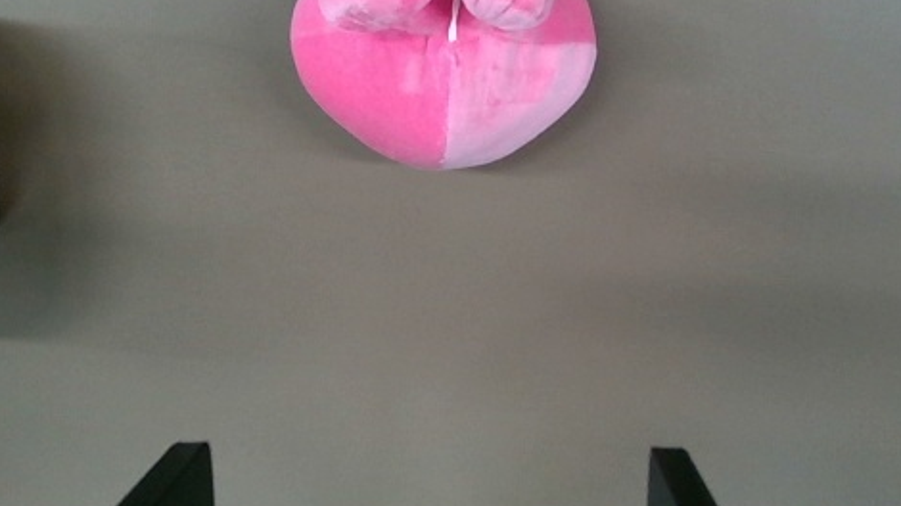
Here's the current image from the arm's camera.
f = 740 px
Vertical misalignment, gripper frame, to the toy @ column 441, row 31: how much and which way (centimetres)?
11.8 up
How far must I push the gripper forward so the fingertips line up with the toy @ column 441, row 31 (centimetres)? Number only.
23.3
